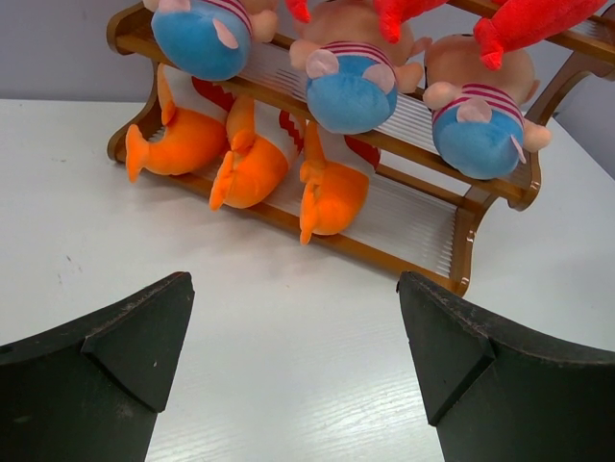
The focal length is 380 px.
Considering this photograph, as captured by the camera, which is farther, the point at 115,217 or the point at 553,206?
the point at 553,206

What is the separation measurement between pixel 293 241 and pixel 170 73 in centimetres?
26.2

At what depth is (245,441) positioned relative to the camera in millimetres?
340

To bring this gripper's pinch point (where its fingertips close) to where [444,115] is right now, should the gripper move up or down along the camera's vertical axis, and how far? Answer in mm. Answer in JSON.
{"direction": "up", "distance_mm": 130}

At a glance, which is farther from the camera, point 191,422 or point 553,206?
point 553,206

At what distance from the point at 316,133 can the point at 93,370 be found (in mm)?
422

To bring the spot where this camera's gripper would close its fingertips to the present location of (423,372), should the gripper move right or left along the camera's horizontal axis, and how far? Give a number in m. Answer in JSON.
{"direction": "right", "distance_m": 0.043}

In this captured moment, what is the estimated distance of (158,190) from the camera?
0.492m

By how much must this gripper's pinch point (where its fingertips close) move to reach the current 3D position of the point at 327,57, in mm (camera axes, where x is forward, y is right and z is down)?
(179, 21, -173)

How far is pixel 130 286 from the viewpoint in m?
0.406

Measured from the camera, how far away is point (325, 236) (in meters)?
0.474

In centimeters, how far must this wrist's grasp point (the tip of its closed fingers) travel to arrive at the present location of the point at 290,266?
31.5

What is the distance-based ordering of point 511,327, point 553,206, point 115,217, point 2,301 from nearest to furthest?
point 511,327 → point 2,301 → point 115,217 → point 553,206

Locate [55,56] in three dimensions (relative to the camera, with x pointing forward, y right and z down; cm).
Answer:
(51.0, -34.9, -24.6)

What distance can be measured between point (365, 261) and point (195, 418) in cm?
26.6

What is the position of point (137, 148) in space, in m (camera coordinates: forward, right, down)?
(0.422, -0.195, -0.099)

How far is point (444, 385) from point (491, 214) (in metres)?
0.562

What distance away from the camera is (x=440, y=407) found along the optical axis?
0.346 feet

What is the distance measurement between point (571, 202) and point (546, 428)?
2.440 feet

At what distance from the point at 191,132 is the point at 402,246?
31.2cm

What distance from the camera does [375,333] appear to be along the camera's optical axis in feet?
1.417

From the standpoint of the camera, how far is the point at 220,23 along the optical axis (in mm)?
344

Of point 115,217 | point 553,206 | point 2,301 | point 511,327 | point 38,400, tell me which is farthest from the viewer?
point 553,206

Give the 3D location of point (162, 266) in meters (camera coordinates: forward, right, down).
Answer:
(0.428, -0.168, 0.034)

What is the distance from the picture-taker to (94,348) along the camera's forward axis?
0.083 m

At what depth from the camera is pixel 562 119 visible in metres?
0.880
